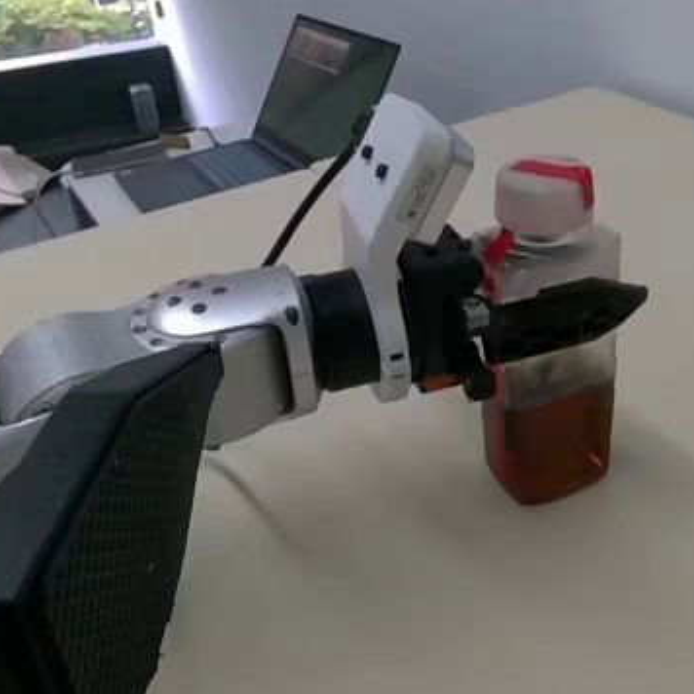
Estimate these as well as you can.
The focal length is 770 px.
Prompt: If I pad the canvas so the bottle at (552, 410) ends up centred, which side needs the extra padding, left or right?
[A] right [B] left
Response: A

Prompt: If the cap at (542, 195) were pushed to the right in the image, would it end up nearer the photo's centre?
[A] yes [B] no
Response: B

